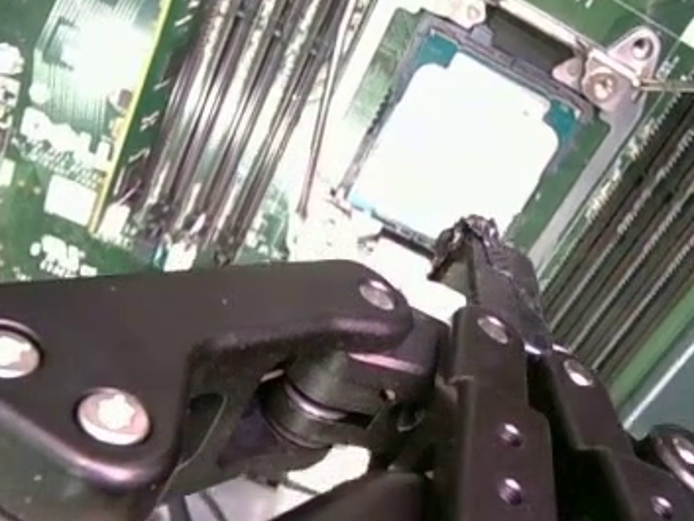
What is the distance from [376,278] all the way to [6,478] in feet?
0.21

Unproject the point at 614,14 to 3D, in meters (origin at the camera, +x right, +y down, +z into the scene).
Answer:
(0.069, -0.064, 0.202)

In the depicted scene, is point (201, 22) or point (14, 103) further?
point (14, 103)

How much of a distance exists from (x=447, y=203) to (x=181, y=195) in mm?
77

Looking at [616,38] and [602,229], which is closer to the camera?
[616,38]

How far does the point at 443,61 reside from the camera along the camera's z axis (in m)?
0.21

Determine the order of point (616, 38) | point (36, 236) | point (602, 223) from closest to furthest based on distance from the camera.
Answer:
point (616, 38) → point (602, 223) → point (36, 236)

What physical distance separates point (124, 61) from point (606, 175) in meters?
0.14

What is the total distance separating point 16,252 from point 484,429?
20.7cm

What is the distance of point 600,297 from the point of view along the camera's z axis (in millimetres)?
235

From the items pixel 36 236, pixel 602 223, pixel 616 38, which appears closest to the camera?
pixel 616 38

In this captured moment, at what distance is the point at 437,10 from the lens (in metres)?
0.20

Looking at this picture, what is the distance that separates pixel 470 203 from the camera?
0.22m

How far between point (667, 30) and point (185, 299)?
0.16 meters

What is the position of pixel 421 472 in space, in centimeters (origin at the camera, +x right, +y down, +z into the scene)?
(0.9, 2.6, 9.4)

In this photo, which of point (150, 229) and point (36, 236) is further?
point (36, 236)

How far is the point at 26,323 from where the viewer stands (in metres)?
0.08

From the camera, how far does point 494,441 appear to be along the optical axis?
0.09 metres

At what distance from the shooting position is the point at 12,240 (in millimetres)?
255

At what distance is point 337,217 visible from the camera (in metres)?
0.23

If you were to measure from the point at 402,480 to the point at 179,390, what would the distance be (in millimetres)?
26

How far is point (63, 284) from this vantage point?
8.5 cm

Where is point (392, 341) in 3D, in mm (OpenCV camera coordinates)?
(7, 12, 110)
